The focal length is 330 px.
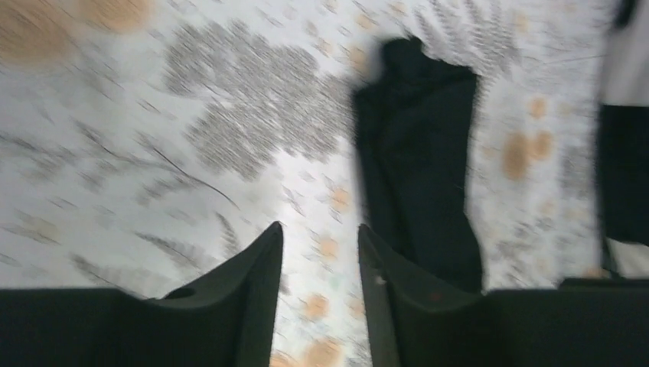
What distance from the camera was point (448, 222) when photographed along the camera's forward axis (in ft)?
0.820

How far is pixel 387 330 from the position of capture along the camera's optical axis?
84 millimetres

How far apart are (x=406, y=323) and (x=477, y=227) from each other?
0.865 ft

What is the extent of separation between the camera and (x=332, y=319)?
0.780 ft

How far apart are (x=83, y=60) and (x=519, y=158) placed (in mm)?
345

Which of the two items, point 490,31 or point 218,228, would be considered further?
point 490,31

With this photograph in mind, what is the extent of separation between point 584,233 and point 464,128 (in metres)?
0.272

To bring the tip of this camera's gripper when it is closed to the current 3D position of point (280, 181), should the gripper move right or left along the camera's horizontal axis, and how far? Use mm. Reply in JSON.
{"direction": "left", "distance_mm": 27}

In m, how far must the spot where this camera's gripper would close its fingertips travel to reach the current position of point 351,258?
0.098

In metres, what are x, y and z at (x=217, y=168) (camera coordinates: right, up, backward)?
(-0.062, 0.011, -0.189)

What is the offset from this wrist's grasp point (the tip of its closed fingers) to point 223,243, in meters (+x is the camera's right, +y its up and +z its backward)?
(-0.059, -0.015, -0.046)

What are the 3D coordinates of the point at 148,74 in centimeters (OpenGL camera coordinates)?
(-9.1, 5.8, -16.8)

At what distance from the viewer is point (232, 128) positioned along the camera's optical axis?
0.190 meters

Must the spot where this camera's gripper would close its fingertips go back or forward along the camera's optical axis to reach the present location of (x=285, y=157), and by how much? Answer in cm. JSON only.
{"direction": "forward", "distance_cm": 5.8}

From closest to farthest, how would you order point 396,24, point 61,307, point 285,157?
1. point 61,307
2. point 285,157
3. point 396,24

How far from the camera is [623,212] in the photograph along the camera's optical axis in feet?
1.205

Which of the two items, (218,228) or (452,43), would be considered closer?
(218,228)

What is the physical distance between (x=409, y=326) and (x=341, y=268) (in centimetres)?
17.6

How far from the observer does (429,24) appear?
0.812 feet

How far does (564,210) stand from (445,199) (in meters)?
0.213

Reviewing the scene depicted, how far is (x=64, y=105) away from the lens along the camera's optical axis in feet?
0.503

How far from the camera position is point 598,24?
35.2cm

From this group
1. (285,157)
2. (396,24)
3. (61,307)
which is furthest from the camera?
(396,24)

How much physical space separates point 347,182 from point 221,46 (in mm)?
115

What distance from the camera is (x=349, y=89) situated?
22.2 centimetres

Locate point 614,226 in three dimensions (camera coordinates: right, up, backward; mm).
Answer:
(340, -47, -383)

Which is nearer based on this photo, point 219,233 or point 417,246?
point 219,233
